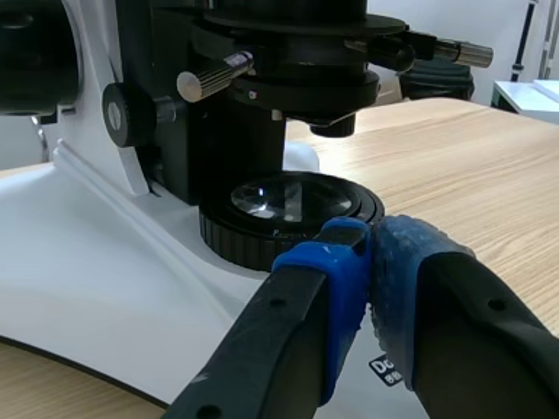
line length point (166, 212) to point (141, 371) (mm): 60
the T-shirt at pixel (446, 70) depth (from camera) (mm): not in view
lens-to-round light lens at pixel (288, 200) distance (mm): 198
